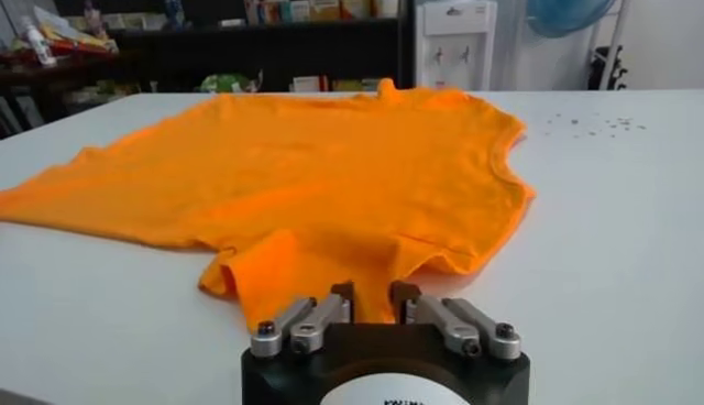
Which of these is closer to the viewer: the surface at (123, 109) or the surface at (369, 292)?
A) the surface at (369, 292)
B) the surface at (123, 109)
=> A
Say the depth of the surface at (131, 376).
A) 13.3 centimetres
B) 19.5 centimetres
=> B
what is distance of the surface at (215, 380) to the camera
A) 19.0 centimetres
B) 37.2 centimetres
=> A
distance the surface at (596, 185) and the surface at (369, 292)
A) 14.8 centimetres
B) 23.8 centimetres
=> B
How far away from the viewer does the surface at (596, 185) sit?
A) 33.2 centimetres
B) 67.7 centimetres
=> A
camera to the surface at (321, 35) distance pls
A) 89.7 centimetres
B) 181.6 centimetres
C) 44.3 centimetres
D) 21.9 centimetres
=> B
